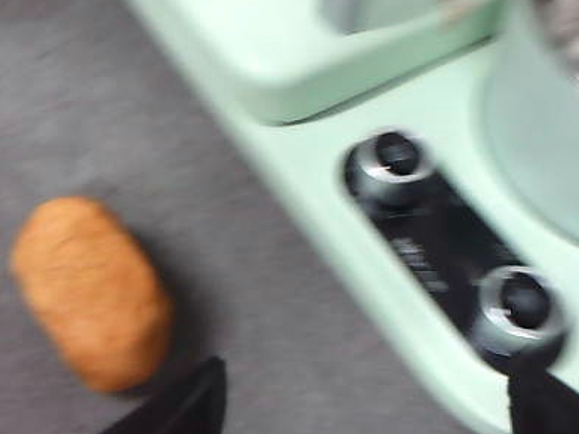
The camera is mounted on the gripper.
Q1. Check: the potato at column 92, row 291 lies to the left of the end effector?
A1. Yes

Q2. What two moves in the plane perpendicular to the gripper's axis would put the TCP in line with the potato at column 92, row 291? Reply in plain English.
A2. Shift 11.6 centimeters left and 6.0 centimeters down.

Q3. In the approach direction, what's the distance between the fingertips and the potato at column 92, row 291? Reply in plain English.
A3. Something like 14.9 centimeters.

